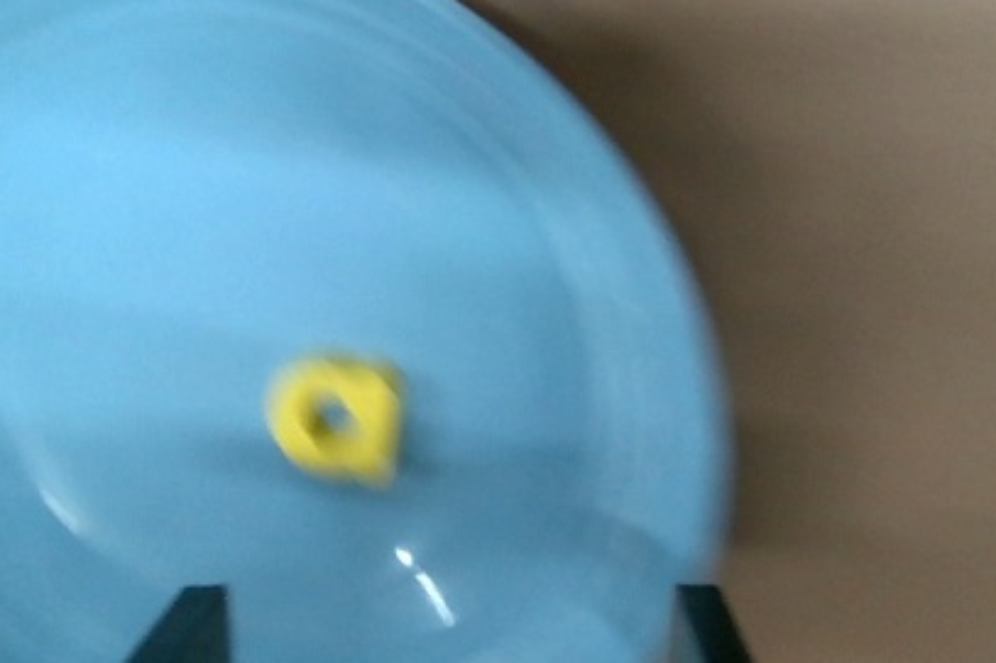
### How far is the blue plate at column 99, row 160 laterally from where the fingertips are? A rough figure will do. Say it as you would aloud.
Left: seven centimetres

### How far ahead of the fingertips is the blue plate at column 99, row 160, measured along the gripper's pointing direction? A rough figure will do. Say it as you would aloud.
Three centimetres

